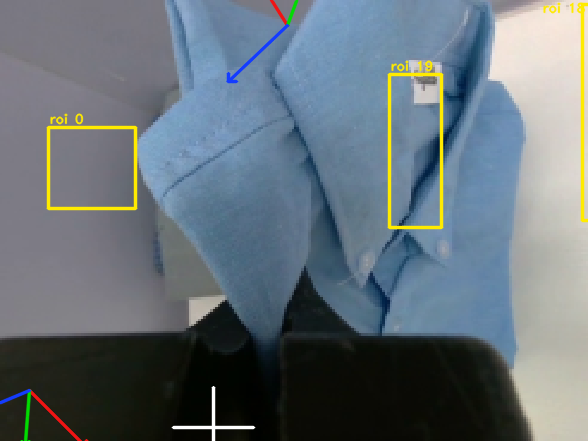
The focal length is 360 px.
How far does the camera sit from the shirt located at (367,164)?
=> About 4.5 in
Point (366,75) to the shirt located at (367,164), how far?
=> About 1.1 in
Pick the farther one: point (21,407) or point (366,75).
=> Point (366,75)
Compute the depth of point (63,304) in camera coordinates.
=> About 14.1 in
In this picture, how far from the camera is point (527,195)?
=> About 11.3 in
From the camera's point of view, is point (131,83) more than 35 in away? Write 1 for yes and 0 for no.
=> 0
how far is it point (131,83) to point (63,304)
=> About 9.8 in
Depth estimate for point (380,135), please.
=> About 4.5 in
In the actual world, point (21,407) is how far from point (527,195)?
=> About 13.2 in
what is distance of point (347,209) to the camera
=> About 4.6 in
